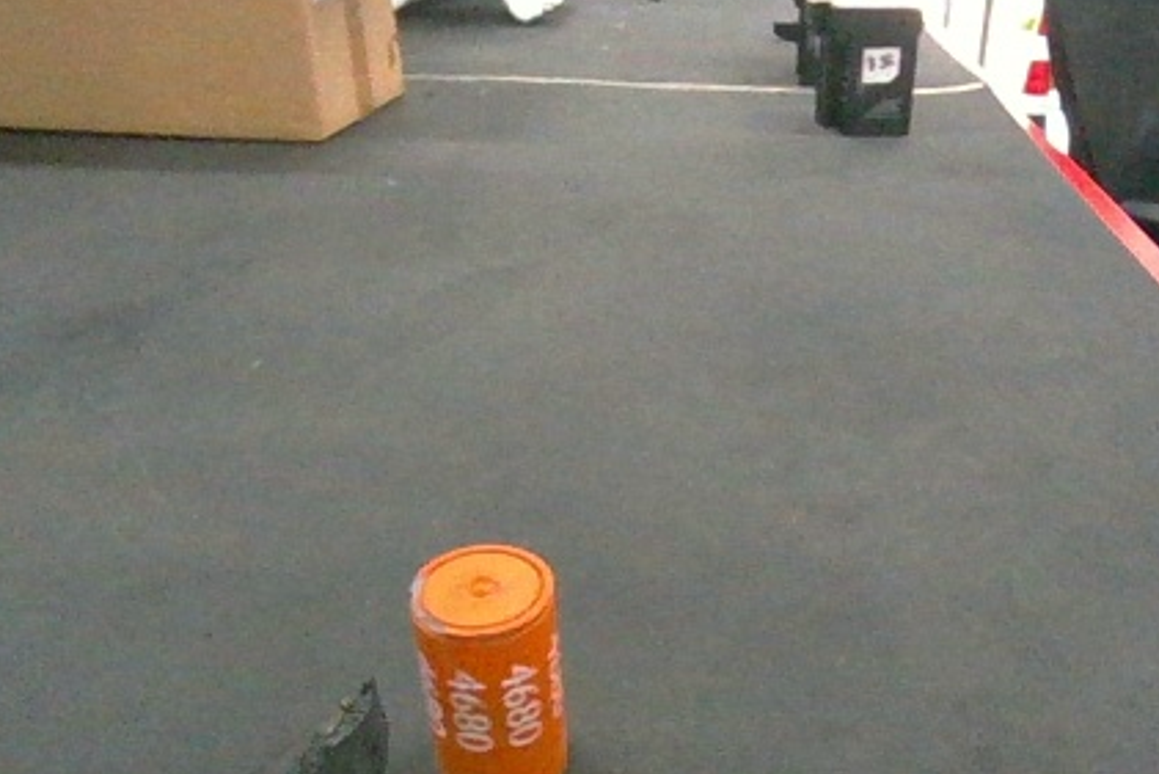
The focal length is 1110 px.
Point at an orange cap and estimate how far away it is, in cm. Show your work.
Pixel: (485, 678)
Edges: (421, 683), (561, 672)
Span in the image = sqrt((561 - 421)**2 + (683 - 672)**2) = 140 px
Actual span ~ 4.4 cm
Distance = focal length * actual span / span in the image = 1110 * 4.4 / 140 = 34.9 cm
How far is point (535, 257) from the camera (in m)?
0.870
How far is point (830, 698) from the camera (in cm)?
43.0
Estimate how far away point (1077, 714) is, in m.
0.427
